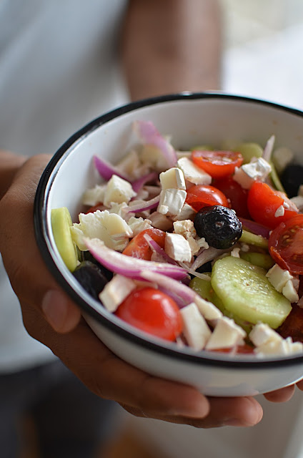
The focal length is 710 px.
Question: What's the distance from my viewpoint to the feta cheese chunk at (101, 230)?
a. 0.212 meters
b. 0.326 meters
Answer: b

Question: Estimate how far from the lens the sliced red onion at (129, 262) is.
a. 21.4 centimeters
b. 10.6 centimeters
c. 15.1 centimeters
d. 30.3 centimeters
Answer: d

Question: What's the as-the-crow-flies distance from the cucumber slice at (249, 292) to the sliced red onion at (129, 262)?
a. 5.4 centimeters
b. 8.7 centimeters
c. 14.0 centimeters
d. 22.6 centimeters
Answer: a

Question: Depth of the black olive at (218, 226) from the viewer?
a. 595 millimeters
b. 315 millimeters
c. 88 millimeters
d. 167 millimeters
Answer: b

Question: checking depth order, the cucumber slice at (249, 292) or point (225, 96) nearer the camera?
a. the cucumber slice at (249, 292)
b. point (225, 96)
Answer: a

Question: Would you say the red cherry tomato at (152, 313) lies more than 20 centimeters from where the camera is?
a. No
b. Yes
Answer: b

